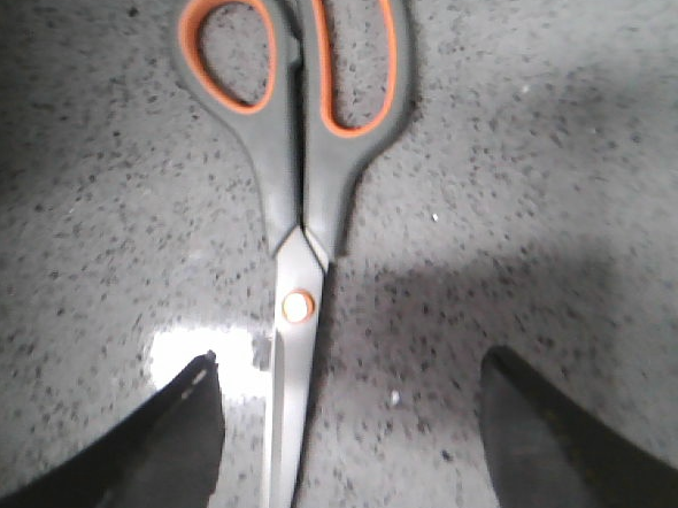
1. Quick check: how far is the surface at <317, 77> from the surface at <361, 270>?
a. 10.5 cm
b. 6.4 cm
b
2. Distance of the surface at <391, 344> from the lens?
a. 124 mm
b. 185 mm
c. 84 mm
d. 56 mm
b
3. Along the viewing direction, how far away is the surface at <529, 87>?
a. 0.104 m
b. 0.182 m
b
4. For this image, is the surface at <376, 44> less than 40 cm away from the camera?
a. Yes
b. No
a
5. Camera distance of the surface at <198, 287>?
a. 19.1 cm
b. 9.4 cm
a
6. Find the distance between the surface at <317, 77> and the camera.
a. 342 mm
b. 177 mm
b
